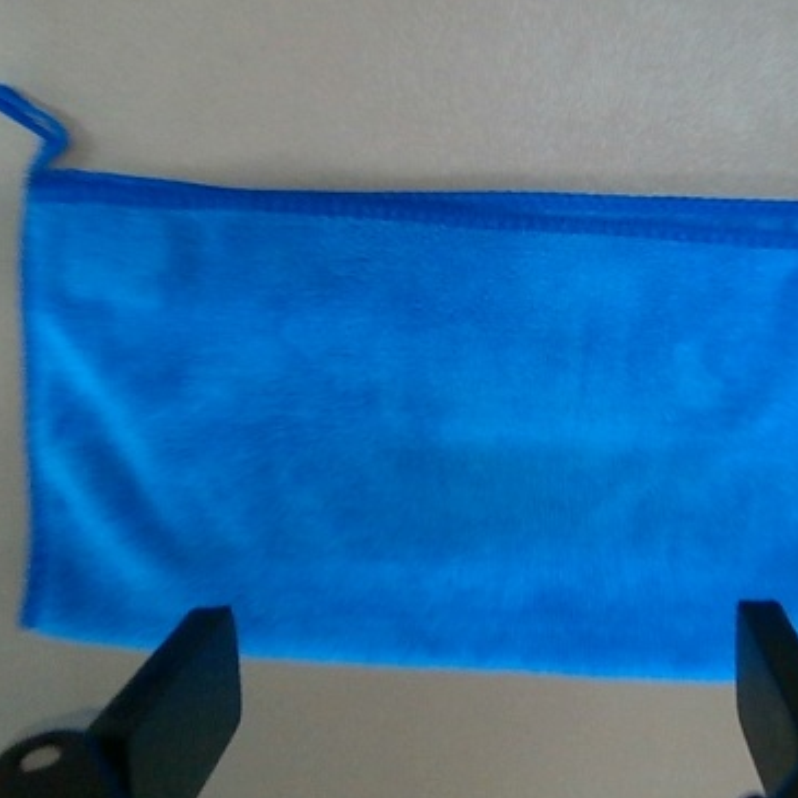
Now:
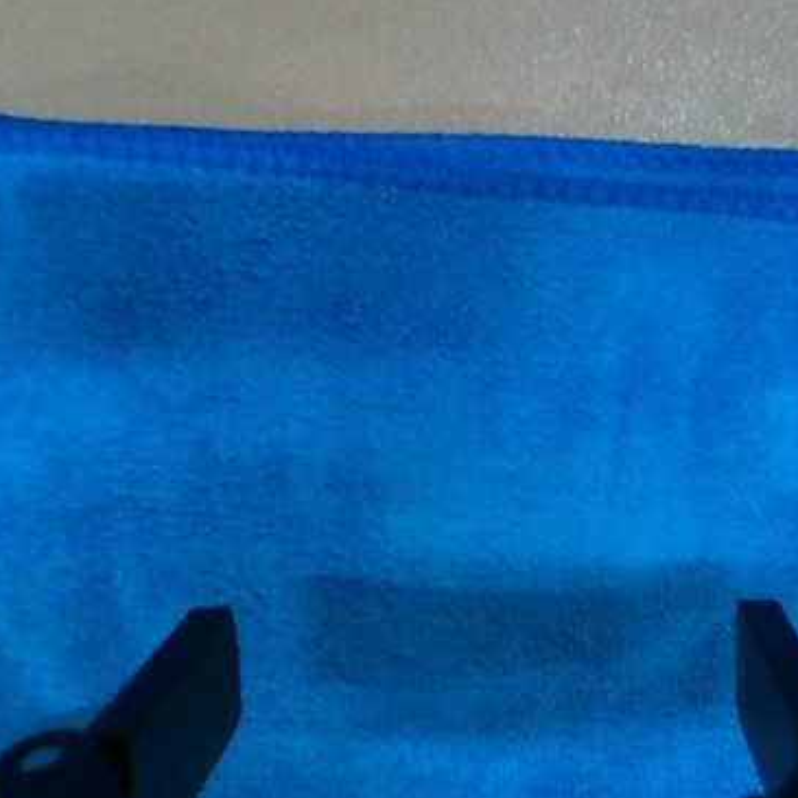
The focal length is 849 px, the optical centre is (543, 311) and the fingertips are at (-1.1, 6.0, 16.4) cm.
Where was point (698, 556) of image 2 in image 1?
[633, 448]
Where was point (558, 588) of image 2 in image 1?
[547, 468]
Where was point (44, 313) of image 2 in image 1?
[234, 305]
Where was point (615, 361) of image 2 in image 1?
[579, 328]
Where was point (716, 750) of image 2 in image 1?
[649, 573]
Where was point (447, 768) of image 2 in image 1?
[480, 585]
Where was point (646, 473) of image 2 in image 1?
[599, 397]
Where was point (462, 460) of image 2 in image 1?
[486, 390]
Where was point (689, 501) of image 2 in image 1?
[627, 414]
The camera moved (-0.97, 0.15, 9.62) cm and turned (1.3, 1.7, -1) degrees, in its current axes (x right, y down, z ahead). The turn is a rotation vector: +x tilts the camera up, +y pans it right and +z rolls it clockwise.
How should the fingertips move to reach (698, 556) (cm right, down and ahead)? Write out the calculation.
Same point in image 1: (633, 448)
Lens distortion: small
Corrected for the turn = (633, 448) rotated by (-1.3, -1.7, 1) degrees = (605, 469)
Disparity in x = 605 - 698 = -93 px
Pixels from centre = 605 - 543 = 62 px
Depth = (focal length * move right - pixels from centre * move ahead) / disparity = (849 * (-0.97) - 62 * 9.62) / (-93) = (-823.53 - 596.44) / (-93) = -1419.97 / (-93) = 15.3 cm
Right of the camera = (x - centre x) * depth / focal length = (698 - 543) * 15.3 / 849 = 2.8 cm
Down from the camera = (y - centre y) * depth / focal length = (556 - 311) * 15.3 / 849 = 4.4 cm
Offset = (right, down, depth) - fingertips = (2.8, 4.4, 15.3) - (-1.1, 6.0, 16.4) = (3.9, -1.6, -1.1) cm
Between the fingers? maybe
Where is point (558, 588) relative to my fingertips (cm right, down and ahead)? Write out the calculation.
Same point in image 1: (547, 468)
Lens distortion: small
Corrected for the turn = (547, 468) rotated by (-1.3, -1.7, 1) degrees = (519, 488)
Disparity in y = 488 - 588 = -100 px
Pixels from centre = 488 - 311 = 177 px
Depth = (focal length * move down - pixels from centre * move ahead) / disparity = (849 * 0.15 - 177 * 9.62) / (-100) = (127.35 - 1702.74) / (-100) = -1575.39 / (-100) = 15.8 cm
Right of the camera = (x - centre x) * depth / focal length = (558 - 543) * 15.8 / 849 = 0.3 cm
Down from the camera = (y - centre y) * depth / focal length = (588 - 311) * 15.8 / 849 = 5.2 cm
Offset = (right, down, depth) - fingertips = (0.3, 5.2, 15.8) - (-1.1, 6.0, 16.4) = (1.4, -0.8, -0.6) cm
Between the fingers? yes
